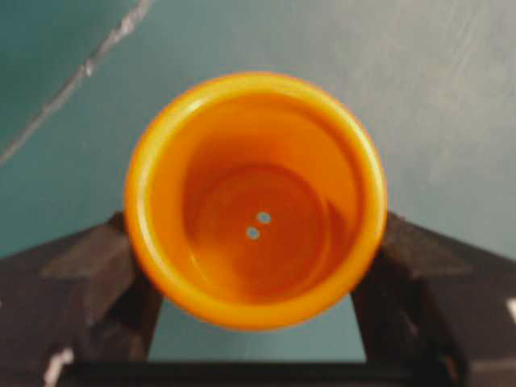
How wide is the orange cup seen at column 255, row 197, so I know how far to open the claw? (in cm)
5.6 centimetres

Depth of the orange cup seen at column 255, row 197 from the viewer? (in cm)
15.9 centimetres

